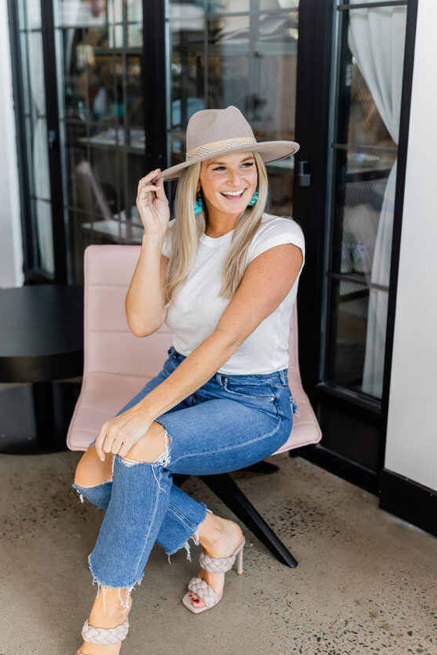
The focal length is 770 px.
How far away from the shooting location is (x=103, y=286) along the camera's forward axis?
8.21 ft

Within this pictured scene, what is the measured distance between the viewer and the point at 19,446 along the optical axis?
116 inches

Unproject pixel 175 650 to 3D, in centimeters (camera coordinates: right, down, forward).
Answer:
(-10, 79, 191)

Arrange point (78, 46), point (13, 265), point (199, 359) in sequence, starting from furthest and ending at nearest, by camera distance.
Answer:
1. point (13, 265)
2. point (78, 46)
3. point (199, 359)

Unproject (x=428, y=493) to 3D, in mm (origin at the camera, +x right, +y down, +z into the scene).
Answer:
(640, 506, 2343)

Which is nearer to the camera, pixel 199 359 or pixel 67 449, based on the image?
pixel 199 359

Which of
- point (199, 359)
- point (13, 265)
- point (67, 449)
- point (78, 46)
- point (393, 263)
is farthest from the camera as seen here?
point (13, 265)

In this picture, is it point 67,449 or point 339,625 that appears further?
point 67,449

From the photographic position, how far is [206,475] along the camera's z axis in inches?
87.3

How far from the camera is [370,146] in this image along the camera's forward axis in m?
2.45

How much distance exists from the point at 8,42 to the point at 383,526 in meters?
3.46

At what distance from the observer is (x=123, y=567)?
1768 millimetres

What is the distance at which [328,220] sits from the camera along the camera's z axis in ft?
8.67

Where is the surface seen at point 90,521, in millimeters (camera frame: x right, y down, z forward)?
(-405, 614, 2464)

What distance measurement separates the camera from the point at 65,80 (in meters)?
4.07

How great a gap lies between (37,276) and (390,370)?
275 cm

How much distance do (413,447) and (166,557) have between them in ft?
2.70

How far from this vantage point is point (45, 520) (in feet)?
8.12

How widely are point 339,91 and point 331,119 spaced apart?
91 millimetres

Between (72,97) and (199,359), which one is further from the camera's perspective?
(72,97)

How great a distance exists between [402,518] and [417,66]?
1383 millimetres

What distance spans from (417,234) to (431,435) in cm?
61

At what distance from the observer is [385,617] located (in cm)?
202
